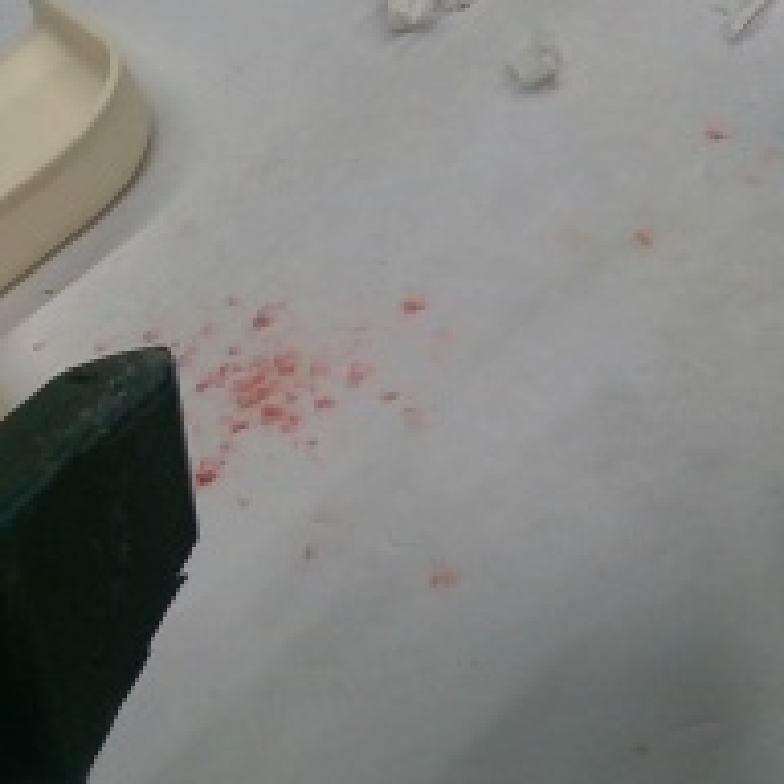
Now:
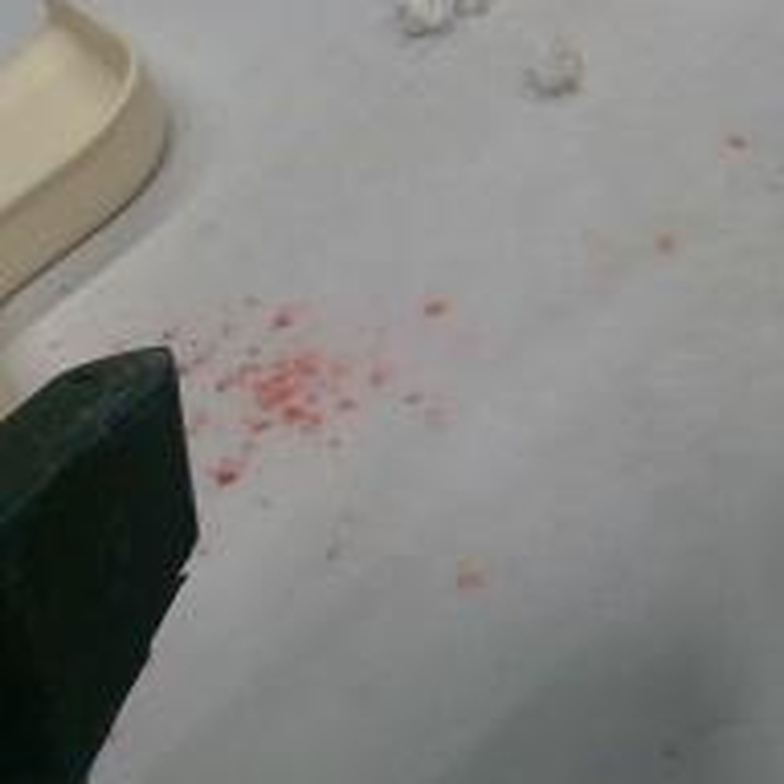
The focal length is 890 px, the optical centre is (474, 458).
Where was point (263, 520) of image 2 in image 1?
[241, 520]
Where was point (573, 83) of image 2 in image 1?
[553, 78]
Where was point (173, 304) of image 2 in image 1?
[155, 305]
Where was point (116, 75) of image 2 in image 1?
[98, 77]
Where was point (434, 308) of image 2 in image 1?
[413, 306]
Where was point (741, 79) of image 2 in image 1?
[720, 71]
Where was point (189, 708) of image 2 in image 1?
[167, 709]
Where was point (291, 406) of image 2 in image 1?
[270, 406]
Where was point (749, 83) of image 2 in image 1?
[728, 75]
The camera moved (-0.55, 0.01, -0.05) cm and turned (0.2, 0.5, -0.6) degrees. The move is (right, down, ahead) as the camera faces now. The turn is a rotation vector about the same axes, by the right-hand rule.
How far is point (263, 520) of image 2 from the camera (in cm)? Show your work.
Same point in image 1: (241, 520)
Lens distortion: small
Without the rotation = (241, 520) rotated by (-0.2, -0.5, 0.6) degrees = (232, 521)
Disparity in x = 232 − 263 = -31 px
Pixels from centre = 232 − 474 = -242 px
Depth = (focal length × move right − pixels from centre × move ahead) / disparity = (890 × (-0.55) − (-242) × (-0.05)) / (-31) = (-489.5 − 12.1) / (-31) = -501.6 / (-31) = 16.2 cm
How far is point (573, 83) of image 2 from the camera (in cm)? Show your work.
Same point in image 1: (553, 78)
Lens distortion: small
Without the rotation = (553, 78) rotated by (-0.2, -0.5, 0.6) degrees = (549, 83)
Disparity in x = 549 − 573 = -24 px
Pixels from centre = 549 − 474 = 75 px
Depth = (focal length × move right − pixels from centre × move ahead) / disparity = (890 × (-0.55) − 75 × (-0.05)) / (-24) = (-489.5 − (-3.75)) / (-24) = -485.75 / (-24) = 20.2 cm
